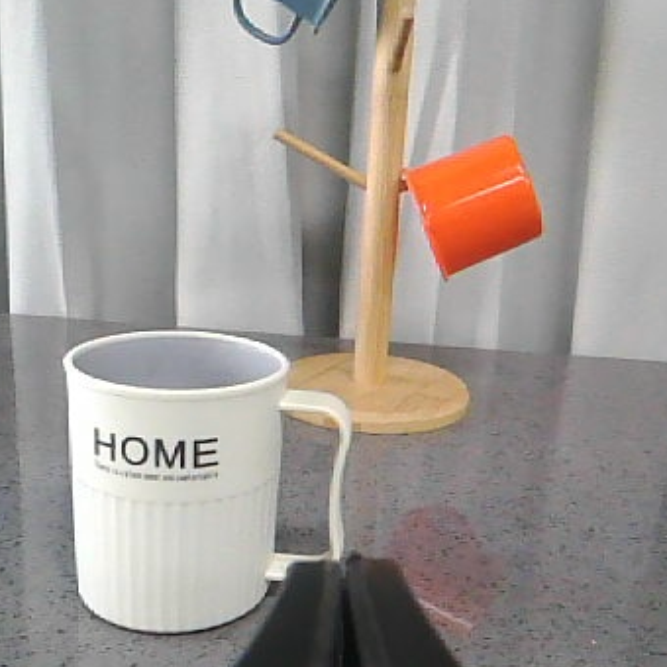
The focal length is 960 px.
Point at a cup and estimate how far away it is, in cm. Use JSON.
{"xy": [175, 483], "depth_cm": 33.5}
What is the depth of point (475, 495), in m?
0.496
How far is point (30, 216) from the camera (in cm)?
75.8
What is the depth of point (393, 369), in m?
0.652
